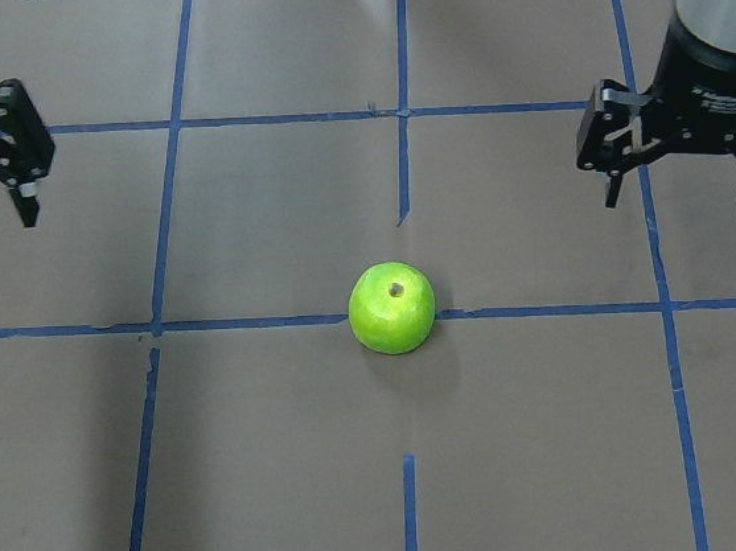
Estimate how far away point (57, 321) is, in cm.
90.3
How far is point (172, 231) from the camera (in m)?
0.939
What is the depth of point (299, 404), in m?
0.857
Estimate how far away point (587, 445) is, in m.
0.825
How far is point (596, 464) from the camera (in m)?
0.813
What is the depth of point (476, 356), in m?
0.864
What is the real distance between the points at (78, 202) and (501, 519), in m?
0.536
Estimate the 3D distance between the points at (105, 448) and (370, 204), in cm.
35.1
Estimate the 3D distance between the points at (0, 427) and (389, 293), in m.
0.384
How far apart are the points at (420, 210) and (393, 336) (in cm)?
16.8
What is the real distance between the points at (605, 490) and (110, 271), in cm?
52.0
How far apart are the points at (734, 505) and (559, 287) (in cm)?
25.0
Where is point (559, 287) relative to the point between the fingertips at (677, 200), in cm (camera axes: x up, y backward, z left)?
-5.1, -22.9, 4.0
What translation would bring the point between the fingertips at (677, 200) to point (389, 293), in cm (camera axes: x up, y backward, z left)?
-6.0, -17.2, 20.4
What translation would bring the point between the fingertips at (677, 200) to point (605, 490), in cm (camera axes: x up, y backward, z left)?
-23.2, -14.7, 1.6
